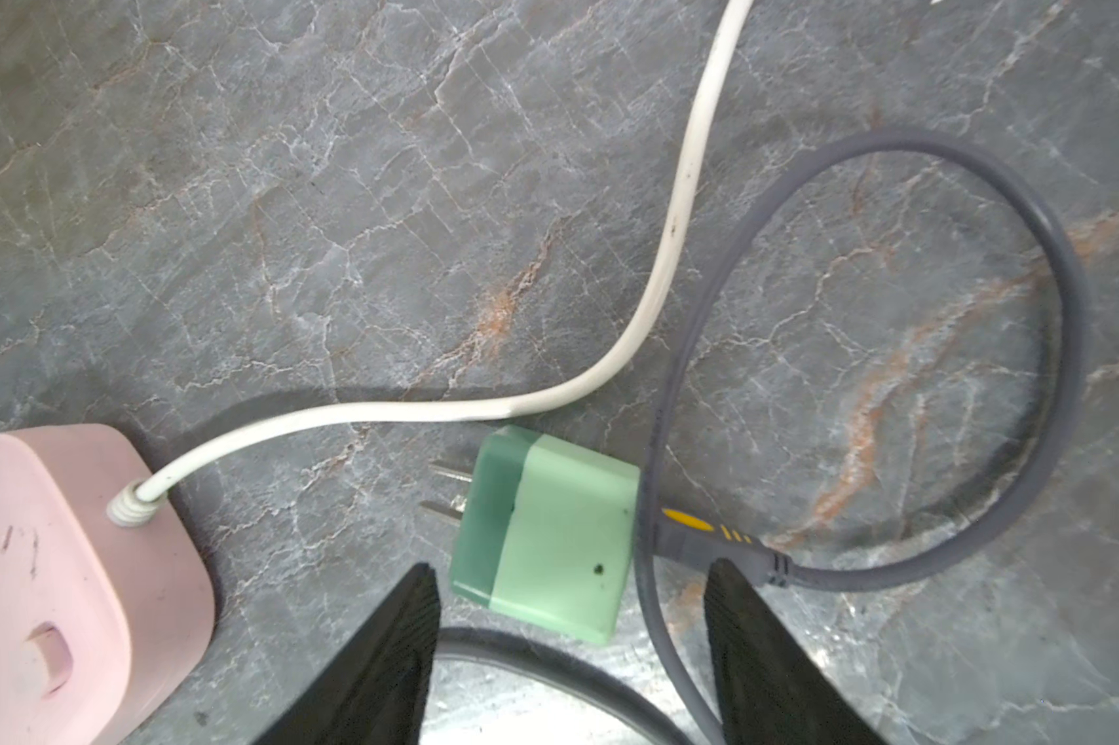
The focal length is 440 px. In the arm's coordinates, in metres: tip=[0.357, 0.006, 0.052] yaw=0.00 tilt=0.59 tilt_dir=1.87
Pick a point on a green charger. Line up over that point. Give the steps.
Green charger: at (559, 531)
Spot straight below the gripper: (576, 569)
Gap right in the picture ≈ -0.004 m
Gap up in the picture ≈ 0.008 m
Picture right, in the arm's axes = (cos(yaw), sin(yaw)) = (cos(0.00), sin(0.00)) = (1.000, 0.000)
Picture up, in the arm's axes = (-sin(yaw), cos(yaw)) = (0.000, 1.000)
Move = gap right * picture right + gap up * picture up = -0.004 * (1.000, 0.000) + 0.008 * (0.000, 1.000) = (-0.004, 0.008) m
New position = tip + move = (0.357, 0.006) + (-0.004, 0.008) = (0.353, 0.014) m
Length of the move = sqrt((-0.004)^2 + 0.008^2) = 0.009 m
Lined up before the move (within 0.02 m)? 0.009 < 0.02, so yes
